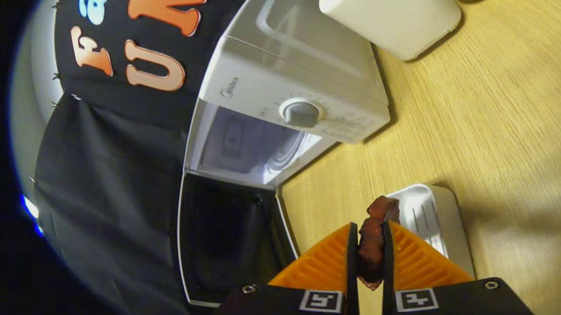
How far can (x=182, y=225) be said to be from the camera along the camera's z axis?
43.0cm

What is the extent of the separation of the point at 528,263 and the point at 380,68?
36.1 centimetres

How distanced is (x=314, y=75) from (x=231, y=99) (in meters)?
0.095

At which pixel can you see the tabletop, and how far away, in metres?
(556,107), 0.107 metres

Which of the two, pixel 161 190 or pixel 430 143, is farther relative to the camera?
pixel 161 190

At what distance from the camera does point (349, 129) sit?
300mm

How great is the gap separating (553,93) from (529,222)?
5.58 inches

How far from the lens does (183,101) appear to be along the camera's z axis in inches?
43.24

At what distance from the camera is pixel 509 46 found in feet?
0.488

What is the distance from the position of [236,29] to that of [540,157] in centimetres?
33.0

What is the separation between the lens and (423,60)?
26.1 cm

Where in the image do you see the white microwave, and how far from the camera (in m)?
(299, 76), 0.240 m

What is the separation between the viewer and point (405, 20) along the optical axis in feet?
0.681

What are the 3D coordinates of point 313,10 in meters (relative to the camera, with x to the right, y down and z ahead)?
(0.033, -0.259, 0.321)

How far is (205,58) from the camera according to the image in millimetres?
807

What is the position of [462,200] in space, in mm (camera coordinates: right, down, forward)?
(174, 57, 197)

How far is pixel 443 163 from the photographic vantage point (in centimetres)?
22.4

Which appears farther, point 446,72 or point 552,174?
point 446,72

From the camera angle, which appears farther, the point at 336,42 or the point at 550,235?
the point at 336,42
